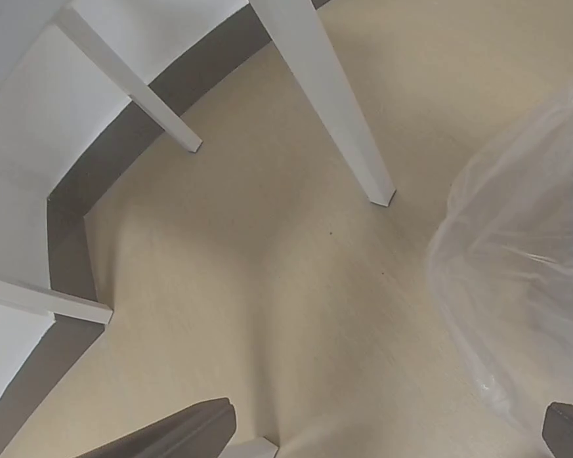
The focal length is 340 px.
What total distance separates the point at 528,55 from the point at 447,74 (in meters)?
0.129

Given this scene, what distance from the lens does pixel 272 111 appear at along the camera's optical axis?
561mm

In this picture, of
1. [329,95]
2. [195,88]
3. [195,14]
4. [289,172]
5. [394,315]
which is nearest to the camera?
[329,95]

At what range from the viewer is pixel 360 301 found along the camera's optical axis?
1.213ft

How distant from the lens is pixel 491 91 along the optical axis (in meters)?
0.386

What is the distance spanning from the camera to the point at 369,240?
0.392 metres

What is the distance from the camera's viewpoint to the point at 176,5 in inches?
21.08

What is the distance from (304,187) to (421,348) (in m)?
0.259

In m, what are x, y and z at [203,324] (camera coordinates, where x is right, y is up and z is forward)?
(-0.118, -0.128, 0.466)

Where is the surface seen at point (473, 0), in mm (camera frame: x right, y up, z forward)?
(302, 415, 468)

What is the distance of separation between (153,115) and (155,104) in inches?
0.77

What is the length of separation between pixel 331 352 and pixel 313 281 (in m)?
0.088

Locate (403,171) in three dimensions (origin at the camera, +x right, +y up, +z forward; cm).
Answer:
(14.3, 7.4, 40.5)

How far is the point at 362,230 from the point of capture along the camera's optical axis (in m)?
0.400

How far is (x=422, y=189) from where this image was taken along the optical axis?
383 mm

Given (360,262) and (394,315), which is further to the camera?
(360,262)

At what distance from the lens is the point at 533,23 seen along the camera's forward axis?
0.394m

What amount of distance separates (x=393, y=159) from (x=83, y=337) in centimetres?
57.7

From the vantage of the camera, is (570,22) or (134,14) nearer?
(570,22)

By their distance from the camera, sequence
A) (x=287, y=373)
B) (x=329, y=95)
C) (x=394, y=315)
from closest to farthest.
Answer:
(x=329, y=95)
(x=394, y=315)
(x=287, y=373)

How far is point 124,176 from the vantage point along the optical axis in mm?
703

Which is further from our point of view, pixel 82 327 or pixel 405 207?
pixel 82 327

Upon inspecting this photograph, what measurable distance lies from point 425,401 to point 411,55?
19.29 inches
